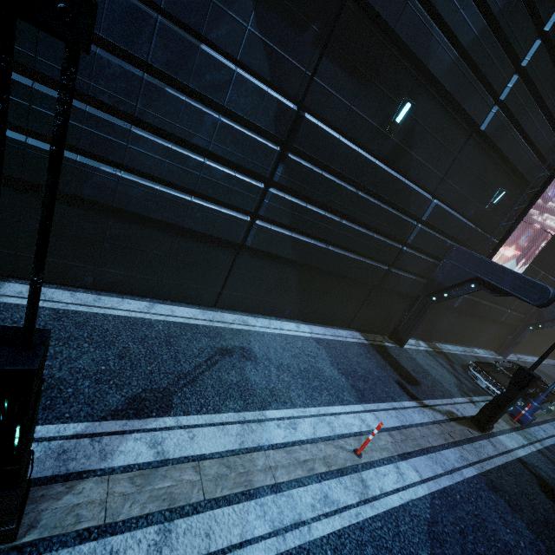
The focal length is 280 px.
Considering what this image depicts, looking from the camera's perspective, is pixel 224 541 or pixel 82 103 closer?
pixel 224 541

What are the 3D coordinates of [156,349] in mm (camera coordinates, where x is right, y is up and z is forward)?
(-2679, -1603, 6145)

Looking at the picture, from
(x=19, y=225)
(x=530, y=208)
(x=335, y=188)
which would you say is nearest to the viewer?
(x=19, y=225)

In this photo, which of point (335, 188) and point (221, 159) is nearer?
point (221, 159)

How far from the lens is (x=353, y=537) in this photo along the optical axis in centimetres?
447

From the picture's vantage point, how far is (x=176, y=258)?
24.1 feet

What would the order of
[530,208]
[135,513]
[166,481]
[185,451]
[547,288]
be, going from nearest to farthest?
[135,513] < [166,481] < [185,451] < [547,288] < [530,208]

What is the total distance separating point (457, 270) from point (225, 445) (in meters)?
10.6

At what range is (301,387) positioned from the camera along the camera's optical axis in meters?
7.16

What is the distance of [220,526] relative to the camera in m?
3.83

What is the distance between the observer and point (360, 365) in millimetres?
9500

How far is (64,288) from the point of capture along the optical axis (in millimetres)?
6586

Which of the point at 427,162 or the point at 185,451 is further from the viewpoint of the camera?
the point at 427,162

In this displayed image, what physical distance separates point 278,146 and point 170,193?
2.89 m

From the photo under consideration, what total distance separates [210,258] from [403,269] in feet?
25.0

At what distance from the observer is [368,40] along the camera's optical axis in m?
6.51

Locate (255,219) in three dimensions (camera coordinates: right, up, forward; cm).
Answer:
(-61, 159, 765)

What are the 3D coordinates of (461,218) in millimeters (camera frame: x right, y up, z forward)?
(7201, 2321, 10844)

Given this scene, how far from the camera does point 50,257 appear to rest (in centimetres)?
621

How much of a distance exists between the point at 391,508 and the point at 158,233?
300 inches

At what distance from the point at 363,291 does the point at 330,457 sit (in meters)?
6.66

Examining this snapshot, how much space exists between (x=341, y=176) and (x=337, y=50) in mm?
2819

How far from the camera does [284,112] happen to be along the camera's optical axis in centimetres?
639
